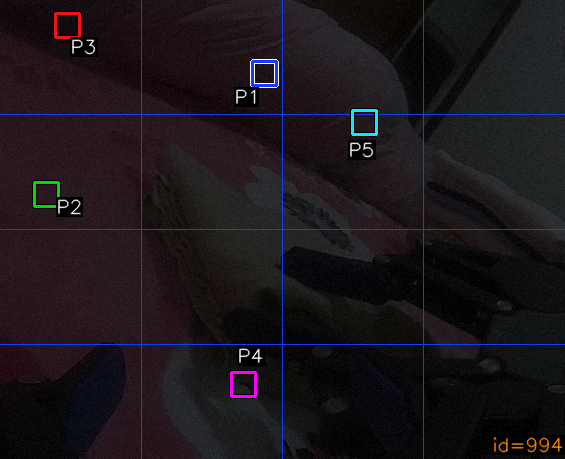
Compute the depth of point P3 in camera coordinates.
About 0.630m.
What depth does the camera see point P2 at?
About 0.289m.
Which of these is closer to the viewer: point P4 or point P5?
Point P4.
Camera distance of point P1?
About 0.798m.
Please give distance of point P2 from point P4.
About 0.158m.
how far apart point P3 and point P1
About 0.308m.
